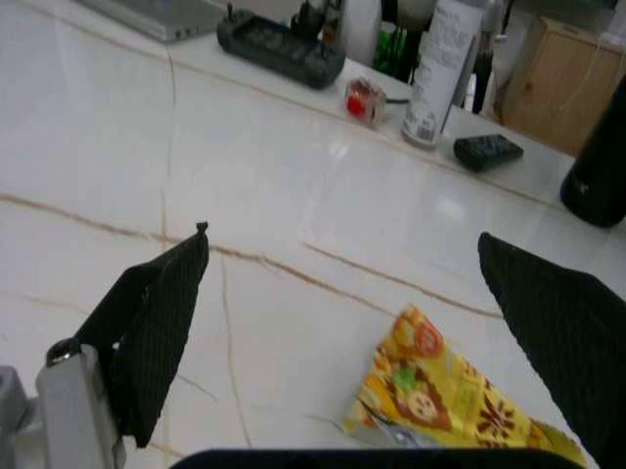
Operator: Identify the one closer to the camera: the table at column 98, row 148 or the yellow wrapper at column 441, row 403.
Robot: The yellow wrapper
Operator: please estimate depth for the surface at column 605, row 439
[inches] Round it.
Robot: About 3 in
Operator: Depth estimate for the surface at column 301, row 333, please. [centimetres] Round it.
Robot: About 22 cm
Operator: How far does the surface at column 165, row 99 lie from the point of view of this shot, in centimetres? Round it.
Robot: About 39 cm
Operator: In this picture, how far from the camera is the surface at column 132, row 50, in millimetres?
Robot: About 465 mm
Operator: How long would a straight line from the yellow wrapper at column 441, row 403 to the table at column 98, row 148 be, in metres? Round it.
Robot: About 0.34 m
